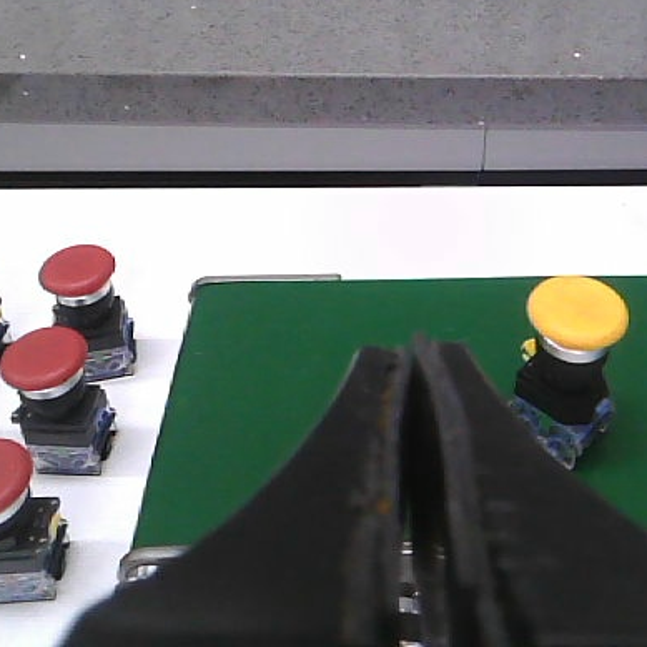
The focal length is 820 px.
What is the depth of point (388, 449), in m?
0.08
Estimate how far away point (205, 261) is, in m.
0.55
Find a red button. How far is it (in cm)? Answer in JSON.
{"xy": [77, 271], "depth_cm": 43.1}
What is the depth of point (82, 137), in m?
0.60
